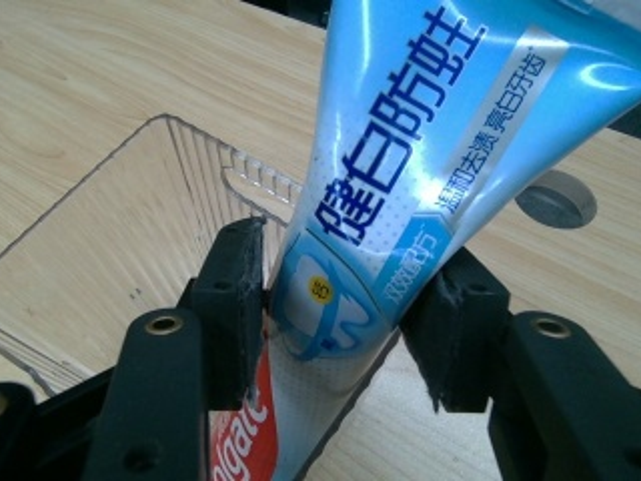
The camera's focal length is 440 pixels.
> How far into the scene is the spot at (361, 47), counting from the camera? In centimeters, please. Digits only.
6.2
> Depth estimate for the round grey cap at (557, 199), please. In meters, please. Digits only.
0.289
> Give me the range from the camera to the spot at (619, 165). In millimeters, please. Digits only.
299
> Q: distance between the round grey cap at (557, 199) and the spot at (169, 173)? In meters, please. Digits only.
0.245
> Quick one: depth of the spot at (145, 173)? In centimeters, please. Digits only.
15.6
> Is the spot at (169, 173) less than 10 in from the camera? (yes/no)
Yes
